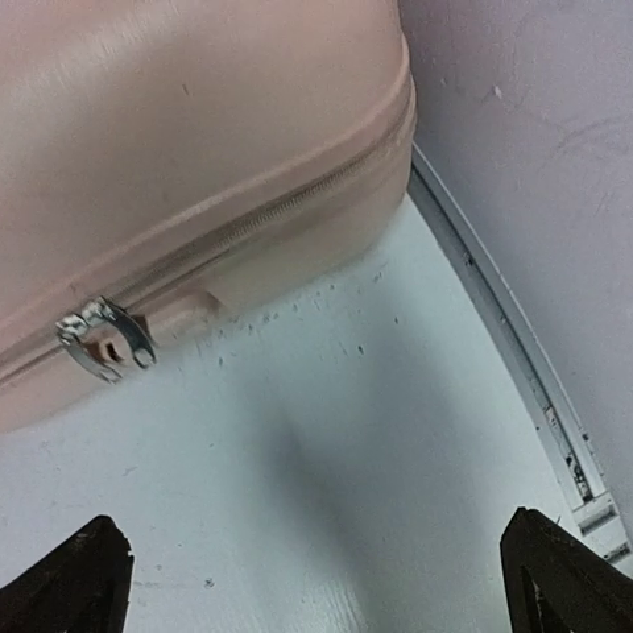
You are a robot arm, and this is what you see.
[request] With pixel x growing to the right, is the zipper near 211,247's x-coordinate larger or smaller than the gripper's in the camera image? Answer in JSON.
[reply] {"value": "smaller"}
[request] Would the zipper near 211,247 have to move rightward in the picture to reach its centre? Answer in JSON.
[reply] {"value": "yes"}
